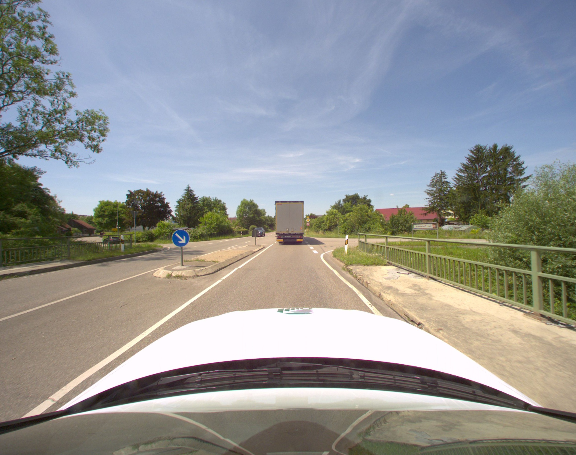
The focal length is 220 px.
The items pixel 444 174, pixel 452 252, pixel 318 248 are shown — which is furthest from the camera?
pixel 444 174

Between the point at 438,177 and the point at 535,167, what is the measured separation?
85.2m

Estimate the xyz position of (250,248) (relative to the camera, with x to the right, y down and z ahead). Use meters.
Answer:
(-2.95, 1.58, 15.35)

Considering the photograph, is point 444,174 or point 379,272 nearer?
point 379,272

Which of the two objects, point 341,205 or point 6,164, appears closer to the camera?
point 6,164

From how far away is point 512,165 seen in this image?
55526mm

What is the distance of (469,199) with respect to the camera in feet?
190

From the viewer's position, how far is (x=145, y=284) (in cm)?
575

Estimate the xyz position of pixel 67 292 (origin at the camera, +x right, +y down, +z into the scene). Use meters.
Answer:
(-5.27, 1.55, 5.06)

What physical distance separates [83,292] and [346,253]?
29.1ft

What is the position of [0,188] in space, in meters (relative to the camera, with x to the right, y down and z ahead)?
(-19.09, -2.46, 14.12)

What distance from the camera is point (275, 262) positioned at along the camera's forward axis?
935 centimetres

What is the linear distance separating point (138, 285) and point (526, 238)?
11.2 metres

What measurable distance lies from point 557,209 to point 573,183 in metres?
0.89

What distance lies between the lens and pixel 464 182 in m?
56.7

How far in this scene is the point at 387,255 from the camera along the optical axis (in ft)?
24.9

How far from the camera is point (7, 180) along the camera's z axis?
602 inches

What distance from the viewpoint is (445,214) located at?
7463 cm

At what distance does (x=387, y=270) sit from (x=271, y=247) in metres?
11.8

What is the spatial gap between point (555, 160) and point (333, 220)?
3489 centimetres

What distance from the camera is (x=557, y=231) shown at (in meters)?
6.27

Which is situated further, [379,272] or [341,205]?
[341,205]

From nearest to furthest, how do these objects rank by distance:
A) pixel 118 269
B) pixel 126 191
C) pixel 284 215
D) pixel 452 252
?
pixel 118 269 → pixel 452 252 → pixel 284 215 → pixel 126 191
